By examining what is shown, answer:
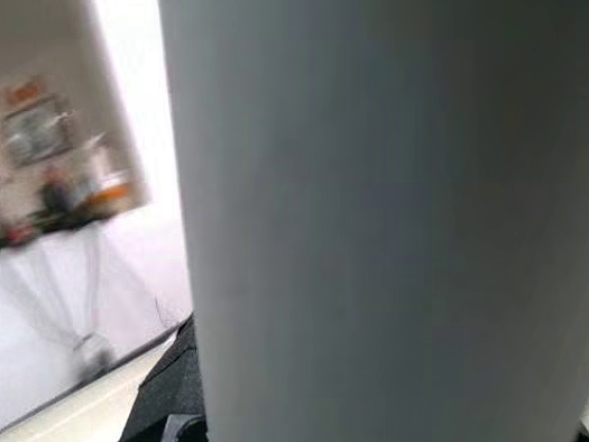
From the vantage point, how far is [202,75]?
4.0cm

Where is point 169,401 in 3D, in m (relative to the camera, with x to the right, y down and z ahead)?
(-0.019, 0.027, 0.068)

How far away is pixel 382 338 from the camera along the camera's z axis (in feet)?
0.135

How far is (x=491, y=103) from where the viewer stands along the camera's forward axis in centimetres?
3.5

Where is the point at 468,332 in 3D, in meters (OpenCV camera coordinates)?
(0.015, 0.010, 0.040)

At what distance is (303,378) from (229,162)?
0.073 feet

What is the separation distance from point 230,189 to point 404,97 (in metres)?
0.017

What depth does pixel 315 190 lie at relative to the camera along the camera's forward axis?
3.8cm

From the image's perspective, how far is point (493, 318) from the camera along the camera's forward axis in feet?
0.131

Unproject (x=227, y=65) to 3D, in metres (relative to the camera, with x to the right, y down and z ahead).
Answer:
(-0.006, -0.013, 0.038)

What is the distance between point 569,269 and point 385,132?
0.067 feet

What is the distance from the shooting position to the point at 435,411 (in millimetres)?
44

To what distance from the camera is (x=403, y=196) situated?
0.122 ft

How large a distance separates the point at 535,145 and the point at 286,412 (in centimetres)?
3.4

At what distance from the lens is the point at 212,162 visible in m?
0.042

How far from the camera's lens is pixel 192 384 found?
0.068 m

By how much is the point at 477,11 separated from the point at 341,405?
36 mm
